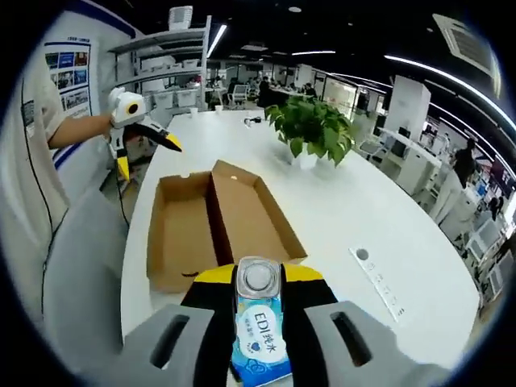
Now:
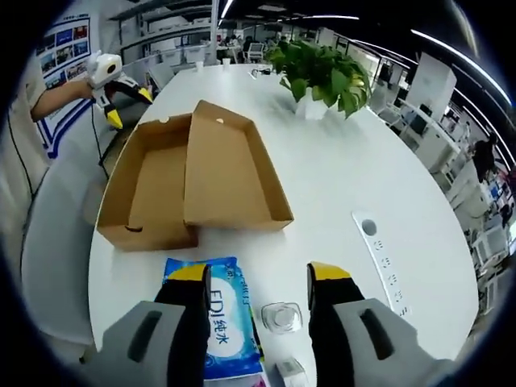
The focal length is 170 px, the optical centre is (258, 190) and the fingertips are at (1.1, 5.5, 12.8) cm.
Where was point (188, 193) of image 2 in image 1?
[231, 246]
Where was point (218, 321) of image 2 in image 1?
[266, 335]
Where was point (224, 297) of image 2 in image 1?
[268, 317]
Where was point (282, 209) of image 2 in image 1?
[298, 250]
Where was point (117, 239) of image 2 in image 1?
[167, 284]
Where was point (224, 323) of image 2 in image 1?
[271, 336]
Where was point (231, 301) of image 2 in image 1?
[274, 319]
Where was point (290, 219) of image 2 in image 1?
[304, 256]
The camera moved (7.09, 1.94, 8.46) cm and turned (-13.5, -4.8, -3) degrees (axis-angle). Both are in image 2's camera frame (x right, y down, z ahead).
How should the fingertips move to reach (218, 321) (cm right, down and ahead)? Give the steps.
Same point in image 1: (266, 335)
Lens distortion: too large to triangulate
Depth ≈ 15.8 cm
Right of the camera ≈ -4.9 cm
Down from the camera ≈ 16.0 cm
Offset = (right, down, depth) - fingertips = (-4.9, 16.0, 15.8) - (1.1, 5.5, 12.8) = (-6.0, 10.5, 3.0) cm
Between the fingers? no
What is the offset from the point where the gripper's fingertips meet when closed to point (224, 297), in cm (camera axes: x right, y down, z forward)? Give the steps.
Same point in image 1: (268, 317)
Lens distortion: too large to triangulate
Depth ≈ 18.1 cm
Right of the camera ≈ -4.3 cm
Down from the camera ≈ 13.5 cm
Offset = (right, down, depth) - fingertips = (-4.3, 13.5, 18.1) - (1.1, 5.5, 12.8) = (-5.4, 8.0, 5.3) cm
Between the fingers? no
